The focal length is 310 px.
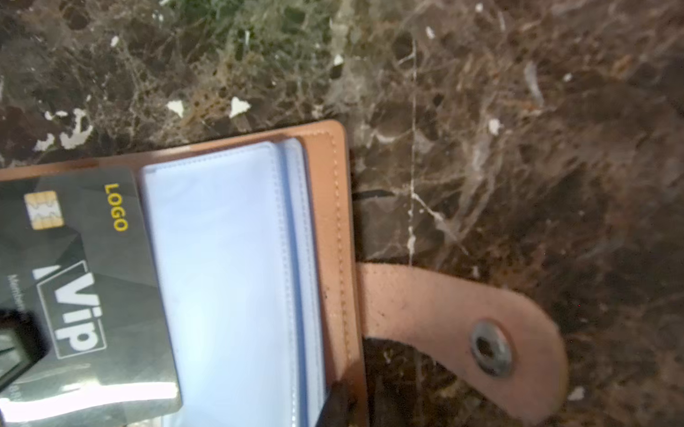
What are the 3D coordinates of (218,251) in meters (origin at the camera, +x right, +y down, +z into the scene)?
(-0.040, 0.012, 0.102)

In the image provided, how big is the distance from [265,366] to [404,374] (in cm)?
4.3

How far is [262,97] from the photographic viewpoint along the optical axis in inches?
4.19

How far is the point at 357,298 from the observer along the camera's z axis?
94 mm

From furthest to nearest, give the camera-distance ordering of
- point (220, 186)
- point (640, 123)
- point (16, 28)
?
point (16, 28) → point (220, 186) → point (640, 123)

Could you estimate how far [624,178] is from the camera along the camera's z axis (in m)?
0.071

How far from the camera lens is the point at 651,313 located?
2.75 inches

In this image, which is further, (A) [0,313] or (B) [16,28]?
(B) [16,28]

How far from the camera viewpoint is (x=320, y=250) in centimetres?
9.3

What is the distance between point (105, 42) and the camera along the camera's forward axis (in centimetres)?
13.2

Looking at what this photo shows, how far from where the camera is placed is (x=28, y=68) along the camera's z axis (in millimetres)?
150

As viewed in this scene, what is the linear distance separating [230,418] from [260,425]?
0.011 metres

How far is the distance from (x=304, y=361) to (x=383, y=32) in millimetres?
96

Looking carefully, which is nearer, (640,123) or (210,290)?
(640,123)

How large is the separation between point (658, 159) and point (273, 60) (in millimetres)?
109

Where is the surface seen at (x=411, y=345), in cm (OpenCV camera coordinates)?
(2.1, 3.7, 9.1)

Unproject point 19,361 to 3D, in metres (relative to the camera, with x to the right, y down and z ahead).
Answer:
(-0.105, 0.045, 0.104)

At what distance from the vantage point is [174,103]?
0.395 ft

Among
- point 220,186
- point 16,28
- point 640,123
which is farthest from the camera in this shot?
point 16,28

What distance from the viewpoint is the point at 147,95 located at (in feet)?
0.410

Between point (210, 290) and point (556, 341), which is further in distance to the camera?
point (210, 290)

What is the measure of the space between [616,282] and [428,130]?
0.060 metres
